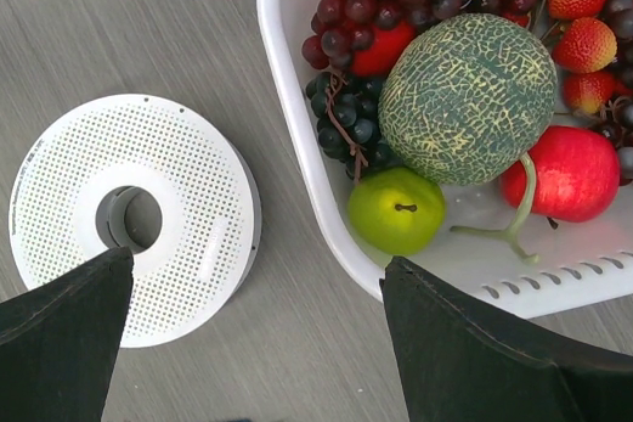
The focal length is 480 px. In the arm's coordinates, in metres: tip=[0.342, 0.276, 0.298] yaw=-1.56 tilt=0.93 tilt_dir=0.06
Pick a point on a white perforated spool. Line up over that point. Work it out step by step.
White perforated spool: pixel (147, 144)
Going straight down, the gripper lands at: (282, 241)
Offset right in the picture ≈ -0.103 m
Offset up in the picture ≈ 0.076 m
Picture right, in the arm's axes = (cos(yaw), sin(yaw)) = (cos(-1.56), sin(-1.56)) = (0.011, -1.000)
Picture up, in the arm's axes = (-sin(yaw), cos(yaw)) = (1.000, 0.011)
Move = offset right × picture right + offset up × picture up = -0.103 × (0.011, -1.000) + 0.076 × (1.000, 0.011) = (0.075, 0.104) m
Target = tip + move = (0.342, 0.276) + (0.075, 0.104) = (0.417, 0.380) m
Distance to move = √(0.075² + 0.104²) = 0.128 m
Lined up before moving (within 0.02 m)? 0.128 ≥ 0.02, so no
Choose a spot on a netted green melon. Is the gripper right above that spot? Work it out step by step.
Netted green melon: pixel (465, 105)
Going straight down, the gripper lands at: (282, 241)
Offset right in the picture ≈ 0.119 m
Offset up in the picture ≈ 0.089 m
Picture right, in the arm's axes = (cos(yaw), sin(yaw)) = (cos(-1.56), sin(-1.56)) = (0.011, -1.000)
Picture up, in the arm's axes = (-sin(yaw), cos(yaw)) = (1.000, 0.011)
Move = offset right × picture right + offset up × picture up = 0.119 × (0.011, -1.000) + 0.089 × (1.000, 0.011) = (0.090, -0.118) m
Target = tip + move = (0.342, 0.276) + (0.090, -0.118) = (0.432, 0.158) m
Distance to move = √(0.090² + (-0.118)²) = 0.148 m
Lined up (within 0.02 m)? 0.148 ≥ 0.02, so no
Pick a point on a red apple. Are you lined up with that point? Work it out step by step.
Red apple: pixel (576, 162)
Going straight down, the gripper lands at: (282, 241)
Offset right in the picture ≈ 0.211 m
Offset up in the picture ≈ 0.059 m
Picture right, in the arm's axes = (cos(yaw), sin(yaw)) = (cos(-1.56), sin(-1.56)) = (0.011, -1.000)
Picture up, in the arm's axes = (-sin(yaw), cos(yaw)) = (1.000, 0.011)
Move = offset right × picture right + offset up × picture up = 0.211 × (0.011, -1.000) + 0.059 × (1.000, 0.011) = (0.061, -0.210) m
Target = tip + move = (0.342, 0.276) + (0.061, -0.210) = (0.403, 0.066) m
Distance to move = √(0.061² + (-0.210)²) = 0.219 m
Lined up (within 0.02 m)? 0.219 ≥ 0.02, so no
